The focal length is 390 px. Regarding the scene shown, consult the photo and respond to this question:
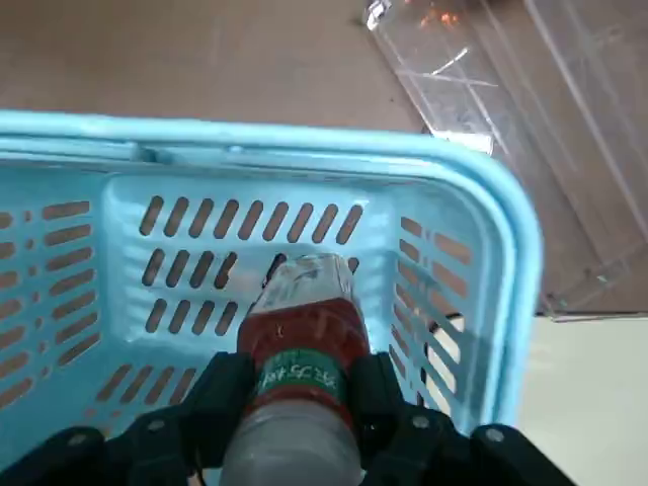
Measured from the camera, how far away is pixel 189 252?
1.152 ft

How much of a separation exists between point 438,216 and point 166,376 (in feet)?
0.87

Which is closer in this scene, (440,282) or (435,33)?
(440,282)

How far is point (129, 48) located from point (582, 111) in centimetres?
38.5

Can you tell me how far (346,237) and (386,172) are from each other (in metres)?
0.18

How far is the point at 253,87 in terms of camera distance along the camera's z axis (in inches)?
12.83

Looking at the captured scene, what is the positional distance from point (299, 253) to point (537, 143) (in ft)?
0.75

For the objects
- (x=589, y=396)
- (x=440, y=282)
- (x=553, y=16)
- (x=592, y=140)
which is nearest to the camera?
(x=440, y=282)

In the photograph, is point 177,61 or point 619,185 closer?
point 177,61

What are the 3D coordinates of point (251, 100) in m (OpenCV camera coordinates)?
(-0.063, -0.123, 0.328)

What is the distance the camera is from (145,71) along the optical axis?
0.32 metres

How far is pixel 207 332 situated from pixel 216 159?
23.8cm

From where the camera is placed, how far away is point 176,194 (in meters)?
0.34

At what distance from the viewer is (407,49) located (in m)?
0.32

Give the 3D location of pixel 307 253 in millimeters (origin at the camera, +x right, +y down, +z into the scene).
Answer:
(-18, 6, 355)

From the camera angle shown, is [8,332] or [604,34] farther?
[604,34]

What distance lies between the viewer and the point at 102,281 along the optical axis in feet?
1.12

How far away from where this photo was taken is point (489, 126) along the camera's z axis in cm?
33.5

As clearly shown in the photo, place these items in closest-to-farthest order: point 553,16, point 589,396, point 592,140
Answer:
point 553,16 < point 592,140 < point 589,396

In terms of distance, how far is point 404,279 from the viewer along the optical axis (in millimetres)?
321

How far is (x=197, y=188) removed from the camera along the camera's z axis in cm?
33.9

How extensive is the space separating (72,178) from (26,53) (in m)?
0.12

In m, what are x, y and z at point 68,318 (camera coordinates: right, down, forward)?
(-0.203, 0.056, 0.305)
